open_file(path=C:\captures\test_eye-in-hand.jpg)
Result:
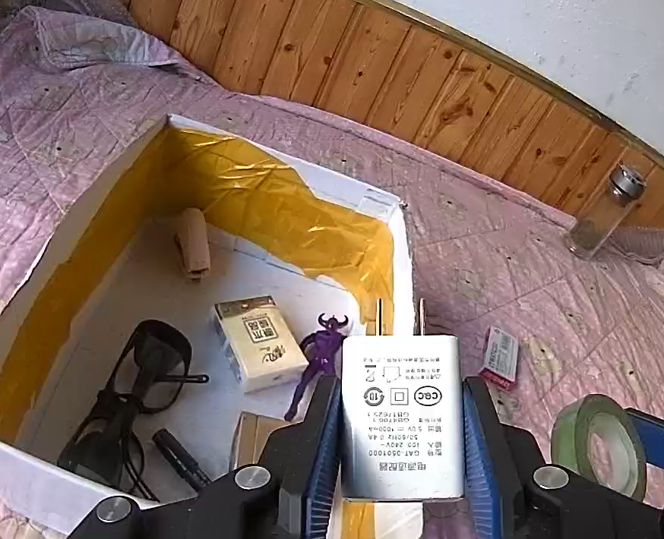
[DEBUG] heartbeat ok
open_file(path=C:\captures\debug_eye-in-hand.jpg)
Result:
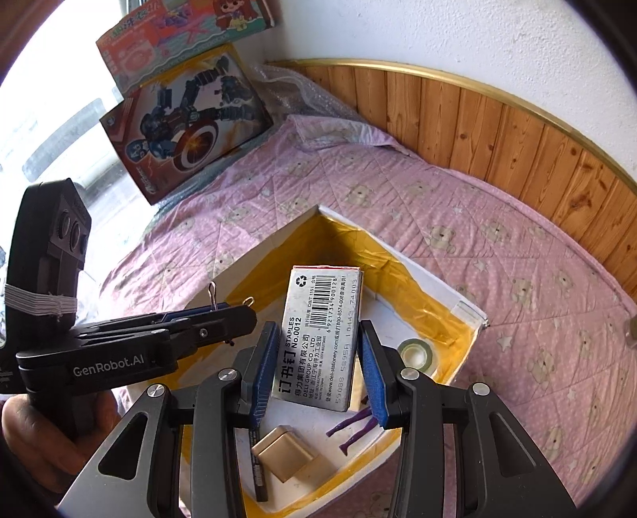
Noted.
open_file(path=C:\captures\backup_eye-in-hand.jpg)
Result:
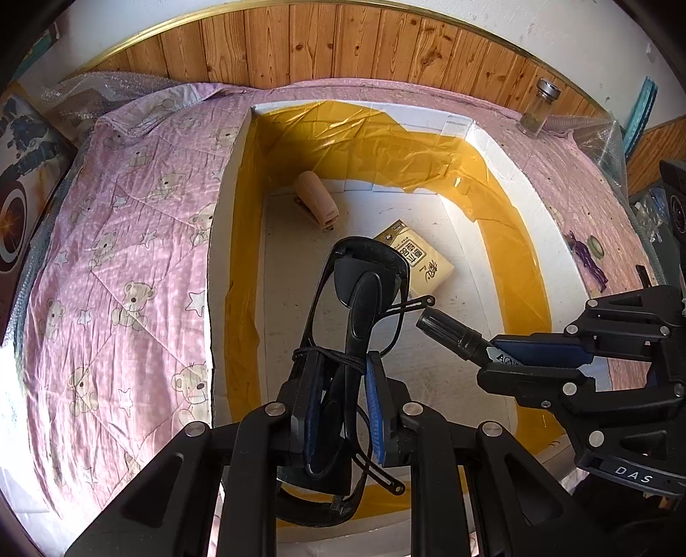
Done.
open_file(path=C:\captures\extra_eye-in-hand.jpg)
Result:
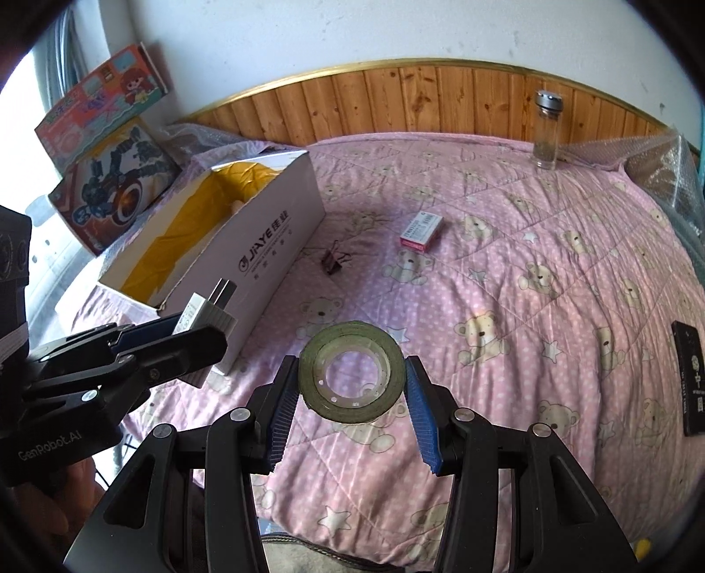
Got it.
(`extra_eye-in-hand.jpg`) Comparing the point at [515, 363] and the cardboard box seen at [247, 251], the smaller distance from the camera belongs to the point at [515, 363].
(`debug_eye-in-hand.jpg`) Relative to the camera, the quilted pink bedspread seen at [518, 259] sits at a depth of 326 mm.
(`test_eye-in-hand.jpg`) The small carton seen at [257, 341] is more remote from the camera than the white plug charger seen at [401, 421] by 252 mm.
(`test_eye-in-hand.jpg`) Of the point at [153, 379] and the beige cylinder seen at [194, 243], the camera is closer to the point at [153, 379].
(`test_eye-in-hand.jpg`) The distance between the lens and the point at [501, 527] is 67 mm.
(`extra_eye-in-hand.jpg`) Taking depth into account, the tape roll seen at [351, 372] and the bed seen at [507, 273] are 222 mm apart.
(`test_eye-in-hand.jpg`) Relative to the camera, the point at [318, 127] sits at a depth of 734 mm.
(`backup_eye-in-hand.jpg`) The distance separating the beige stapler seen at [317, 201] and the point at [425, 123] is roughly 138 mm.
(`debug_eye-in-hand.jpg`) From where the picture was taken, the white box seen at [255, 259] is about 267 mm away.
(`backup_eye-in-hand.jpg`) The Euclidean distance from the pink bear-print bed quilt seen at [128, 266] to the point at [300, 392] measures 287 mm.
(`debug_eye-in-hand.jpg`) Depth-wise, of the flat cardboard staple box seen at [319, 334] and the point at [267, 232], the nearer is the flat cardboard staple box seen at [319, 334].
